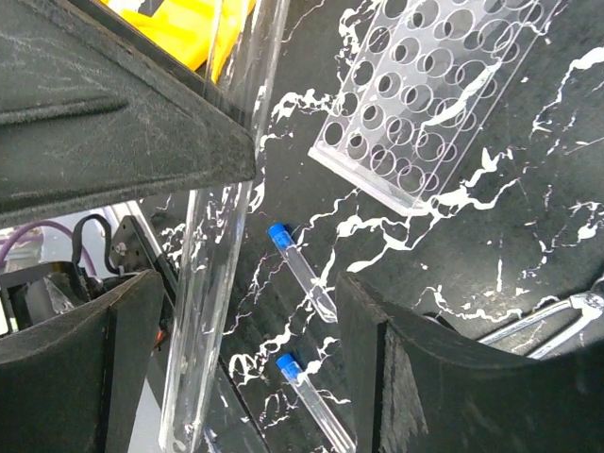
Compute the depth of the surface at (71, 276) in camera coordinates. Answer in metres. 0.343 metres
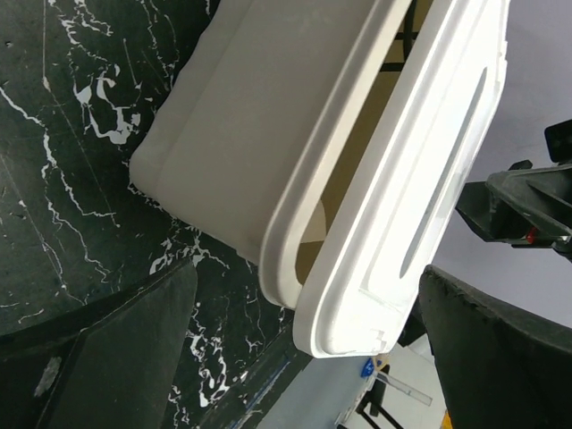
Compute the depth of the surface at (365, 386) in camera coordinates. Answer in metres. 1.008 metres
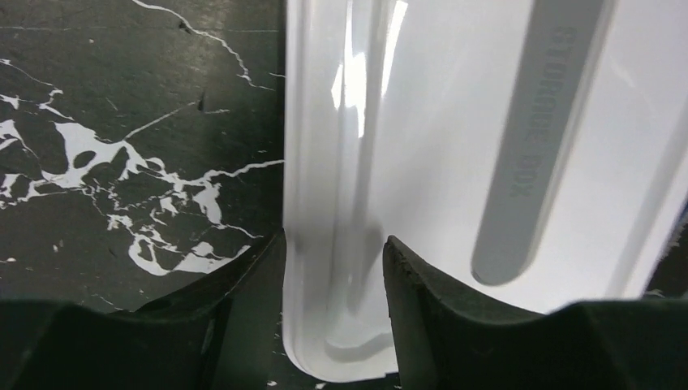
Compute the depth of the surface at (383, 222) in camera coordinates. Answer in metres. 0.162 metres
